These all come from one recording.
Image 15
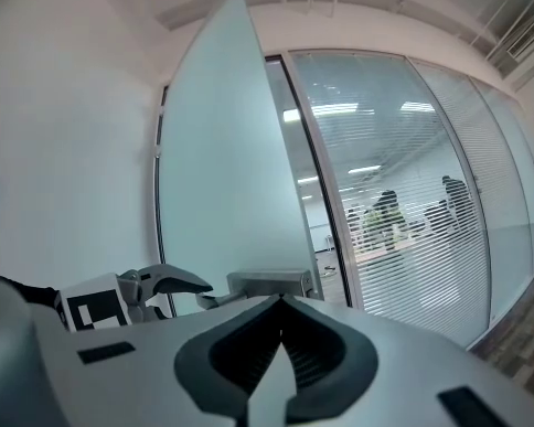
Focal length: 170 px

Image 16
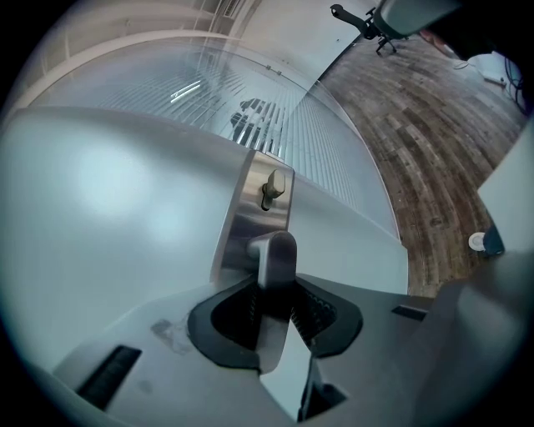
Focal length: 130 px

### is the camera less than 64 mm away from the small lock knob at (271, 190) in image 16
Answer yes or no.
No

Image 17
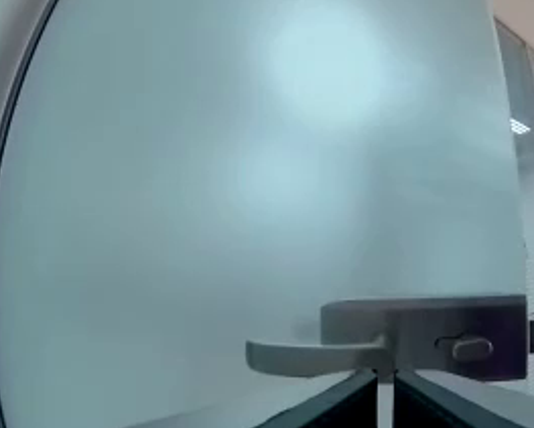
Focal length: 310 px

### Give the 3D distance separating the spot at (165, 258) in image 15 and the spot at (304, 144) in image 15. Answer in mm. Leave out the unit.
945

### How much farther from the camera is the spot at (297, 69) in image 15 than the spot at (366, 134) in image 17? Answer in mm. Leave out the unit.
653

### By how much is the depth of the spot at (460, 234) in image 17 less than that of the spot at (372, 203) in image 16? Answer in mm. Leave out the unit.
307

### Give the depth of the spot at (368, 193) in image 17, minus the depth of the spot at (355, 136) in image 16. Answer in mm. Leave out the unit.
-687

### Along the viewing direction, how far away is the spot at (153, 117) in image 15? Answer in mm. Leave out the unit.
938

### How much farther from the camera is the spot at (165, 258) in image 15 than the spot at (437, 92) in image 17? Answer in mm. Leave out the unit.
577

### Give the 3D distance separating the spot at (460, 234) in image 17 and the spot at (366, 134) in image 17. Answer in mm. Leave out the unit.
116

